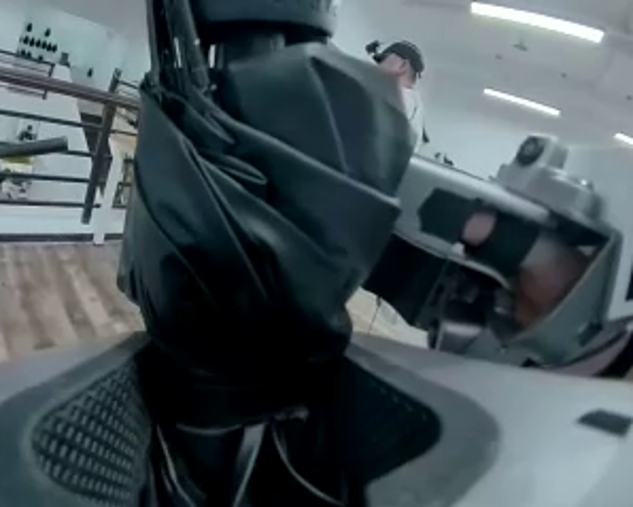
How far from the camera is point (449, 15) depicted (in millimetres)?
3455

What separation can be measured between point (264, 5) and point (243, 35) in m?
0.011

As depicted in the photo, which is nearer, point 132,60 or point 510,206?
point 510,206

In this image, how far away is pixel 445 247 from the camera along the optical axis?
5.14 inches

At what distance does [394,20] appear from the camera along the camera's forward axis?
3.726 metres

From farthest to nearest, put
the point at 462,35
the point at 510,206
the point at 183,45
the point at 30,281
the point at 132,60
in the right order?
the point at 132,60
the point at 462,35
the point at 30,281
the point at 510,206
the point at 183,45

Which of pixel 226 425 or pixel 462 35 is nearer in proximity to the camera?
pixel 226 425

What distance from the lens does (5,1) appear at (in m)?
2.543

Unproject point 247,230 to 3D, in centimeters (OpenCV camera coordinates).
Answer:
(-1.7, -0.6, 7.8)

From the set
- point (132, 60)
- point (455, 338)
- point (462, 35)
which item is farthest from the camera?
point (132, 60)

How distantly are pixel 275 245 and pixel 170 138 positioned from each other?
0.038m

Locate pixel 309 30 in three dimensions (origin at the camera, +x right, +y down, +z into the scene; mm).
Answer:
(1, -63, 78)

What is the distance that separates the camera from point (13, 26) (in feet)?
9.790

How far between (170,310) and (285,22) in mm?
90

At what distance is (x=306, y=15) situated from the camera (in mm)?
74

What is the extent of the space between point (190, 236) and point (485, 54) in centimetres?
553.9

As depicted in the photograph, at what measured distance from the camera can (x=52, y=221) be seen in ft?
5.236

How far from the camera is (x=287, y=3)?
0.072 m

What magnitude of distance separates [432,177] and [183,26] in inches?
4.06

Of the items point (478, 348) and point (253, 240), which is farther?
point (478, 348)

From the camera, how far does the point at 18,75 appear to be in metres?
0.984

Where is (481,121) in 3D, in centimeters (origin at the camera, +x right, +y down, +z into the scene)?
(277.0, -198.0, 485.9)

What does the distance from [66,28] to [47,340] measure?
21.843ft
